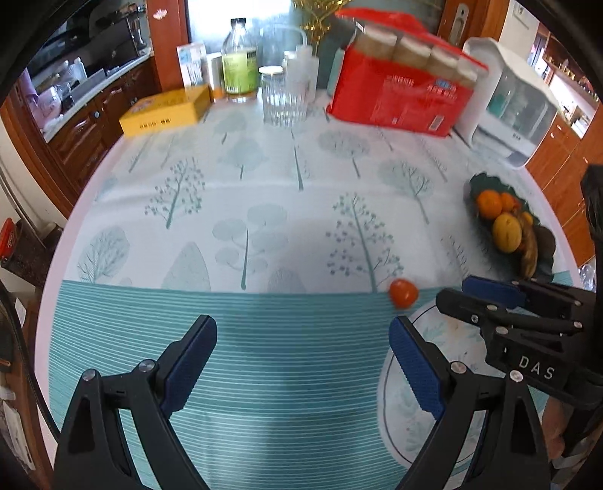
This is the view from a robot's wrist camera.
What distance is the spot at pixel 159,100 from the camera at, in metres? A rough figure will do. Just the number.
0.33
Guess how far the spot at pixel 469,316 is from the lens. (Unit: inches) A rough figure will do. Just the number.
4
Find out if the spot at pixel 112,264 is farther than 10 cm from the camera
Yes
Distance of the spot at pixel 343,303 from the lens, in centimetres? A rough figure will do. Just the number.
21
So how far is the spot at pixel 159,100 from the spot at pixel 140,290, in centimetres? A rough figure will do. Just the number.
40
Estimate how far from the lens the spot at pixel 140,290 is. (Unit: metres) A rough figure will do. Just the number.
0.20
